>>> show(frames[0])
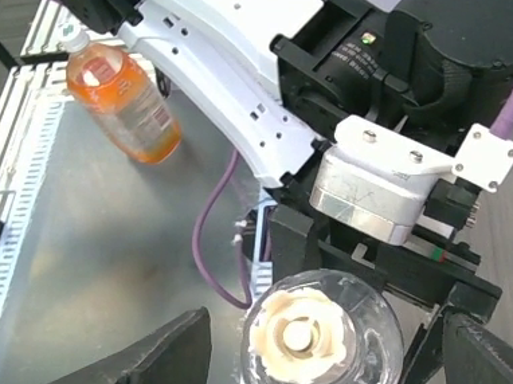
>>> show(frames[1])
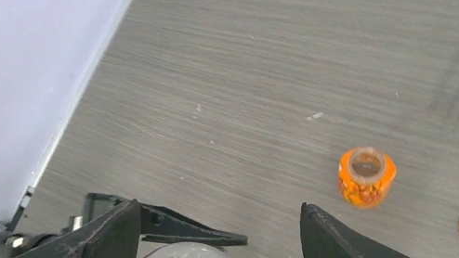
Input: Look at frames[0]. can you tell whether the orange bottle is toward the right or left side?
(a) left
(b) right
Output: a
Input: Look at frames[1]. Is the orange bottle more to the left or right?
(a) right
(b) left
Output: a
